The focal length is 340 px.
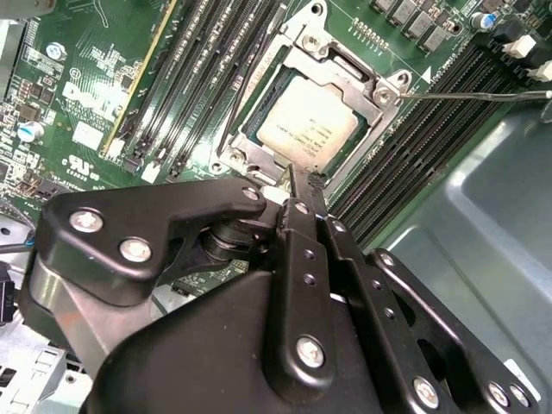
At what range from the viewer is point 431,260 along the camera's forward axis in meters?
0.189

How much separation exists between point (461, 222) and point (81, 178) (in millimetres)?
213

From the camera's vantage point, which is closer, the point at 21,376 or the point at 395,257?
the point at 395,257

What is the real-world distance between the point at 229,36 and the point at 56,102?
0.310 feet

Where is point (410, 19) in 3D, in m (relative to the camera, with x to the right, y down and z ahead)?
(0.064, -0.087, 0.159)

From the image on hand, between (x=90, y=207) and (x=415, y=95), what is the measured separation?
16.3cm

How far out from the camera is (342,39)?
6.44 inches

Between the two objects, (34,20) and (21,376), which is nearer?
(34,20)

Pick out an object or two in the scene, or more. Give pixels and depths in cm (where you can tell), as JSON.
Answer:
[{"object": "cpu cover", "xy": [340, 70], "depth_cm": 16.6}, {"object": "thin lever wire", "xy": [484, 94]}]

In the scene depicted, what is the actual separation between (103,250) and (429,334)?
0.091 m

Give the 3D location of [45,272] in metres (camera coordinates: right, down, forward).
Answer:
(-0.047, 0.014, 0.069)

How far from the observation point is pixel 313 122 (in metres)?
0.177

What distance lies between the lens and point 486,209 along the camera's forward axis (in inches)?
6.98

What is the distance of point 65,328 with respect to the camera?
6.8 cm

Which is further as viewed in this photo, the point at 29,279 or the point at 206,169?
the point at 206,169

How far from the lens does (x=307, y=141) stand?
7.14 inches

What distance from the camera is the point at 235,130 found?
18.1 centimetres

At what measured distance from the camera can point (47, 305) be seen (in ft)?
0.235
